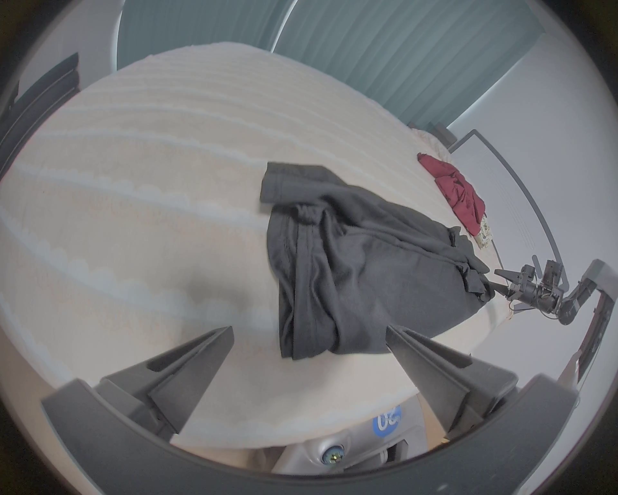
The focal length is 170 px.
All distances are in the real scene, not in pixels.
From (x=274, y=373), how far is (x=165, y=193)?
16.1cm

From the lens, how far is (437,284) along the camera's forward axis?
0.217 meters

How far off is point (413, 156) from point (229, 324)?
0.756m

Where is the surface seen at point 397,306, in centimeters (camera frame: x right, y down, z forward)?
(9.3, 6.3, 15.8)

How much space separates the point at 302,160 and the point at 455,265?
36.4cm

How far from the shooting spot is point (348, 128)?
13.51 inches

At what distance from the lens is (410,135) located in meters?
0.810

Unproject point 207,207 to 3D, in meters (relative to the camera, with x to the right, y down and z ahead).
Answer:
(-0.083, -0.032, 0.121)

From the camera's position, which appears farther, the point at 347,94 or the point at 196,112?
the point at 347,94

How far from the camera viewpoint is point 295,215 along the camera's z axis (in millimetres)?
147

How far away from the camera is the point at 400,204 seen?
0.275 metres

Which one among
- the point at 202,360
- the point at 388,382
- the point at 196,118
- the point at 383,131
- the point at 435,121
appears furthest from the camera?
the point at 435,121

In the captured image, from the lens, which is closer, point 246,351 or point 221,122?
point 246,351

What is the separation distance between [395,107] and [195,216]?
1.844 meters

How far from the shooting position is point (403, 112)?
1.179m

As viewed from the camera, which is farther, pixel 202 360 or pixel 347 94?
pixel 347 94

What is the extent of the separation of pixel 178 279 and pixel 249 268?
50 millimetres

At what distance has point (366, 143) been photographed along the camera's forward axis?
34.4 cm

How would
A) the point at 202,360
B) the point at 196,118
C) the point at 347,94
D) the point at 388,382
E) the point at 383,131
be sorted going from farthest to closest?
the point at 347,94 > the point at 383,131 > the point at 196,118 > the point at 388,382 > the point at 202,360

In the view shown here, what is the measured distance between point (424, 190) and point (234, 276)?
0.512 m

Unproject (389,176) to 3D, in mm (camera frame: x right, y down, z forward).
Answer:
(166, -146, 310)

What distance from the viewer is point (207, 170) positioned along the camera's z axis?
13.5 cm

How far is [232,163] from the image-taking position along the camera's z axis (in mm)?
151
